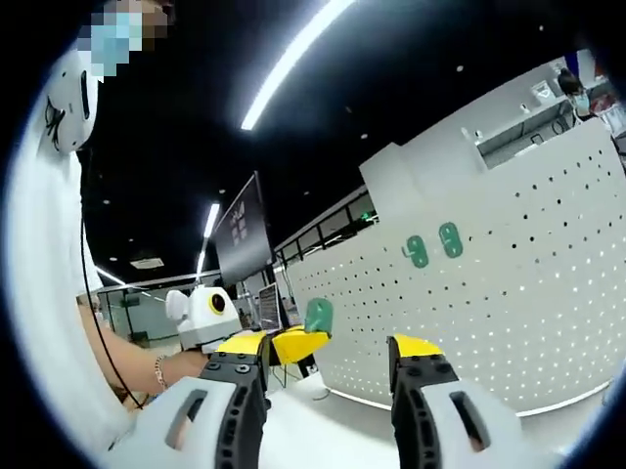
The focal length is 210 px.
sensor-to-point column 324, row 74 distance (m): 1.6
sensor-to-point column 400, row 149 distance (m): 2.7
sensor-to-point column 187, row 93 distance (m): 1.2
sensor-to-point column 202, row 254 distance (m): 4.5
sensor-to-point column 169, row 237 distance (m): 3.4
